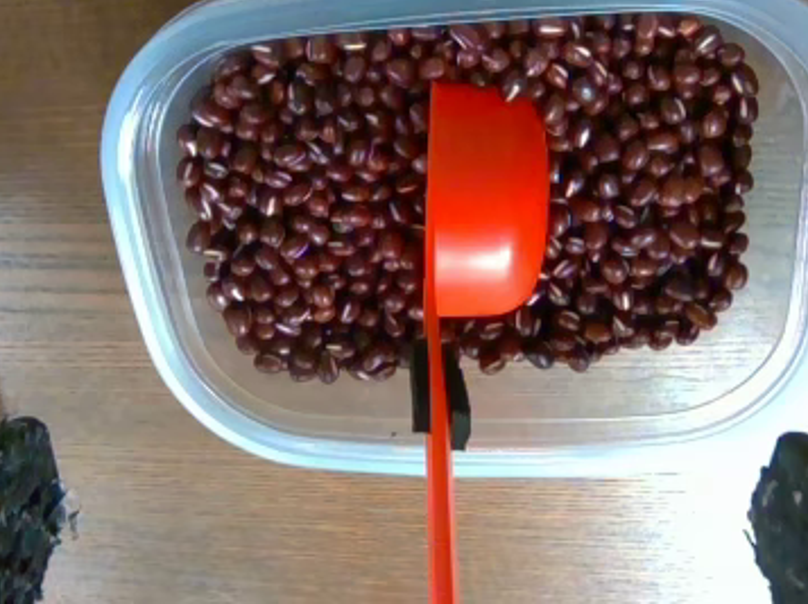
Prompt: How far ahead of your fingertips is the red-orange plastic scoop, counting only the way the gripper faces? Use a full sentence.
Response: The axial distance from the jaws to the red-orange plastic scoop is 7.7 cm.

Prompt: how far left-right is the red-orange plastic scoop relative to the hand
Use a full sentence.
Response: The side-to-side move that centers the gripper on the red-orange plastic scoop is 1.5 cm to the right.

